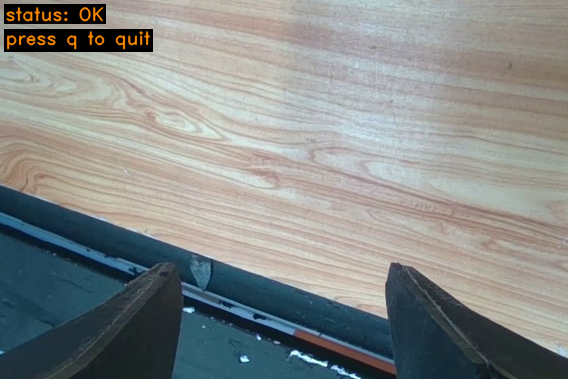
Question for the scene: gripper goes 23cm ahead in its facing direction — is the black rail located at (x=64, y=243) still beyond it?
no
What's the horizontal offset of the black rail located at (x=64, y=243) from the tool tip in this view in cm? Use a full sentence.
The lateral move that lines the hand up with the black rail located at (x=64, y=243) is 15cm left.
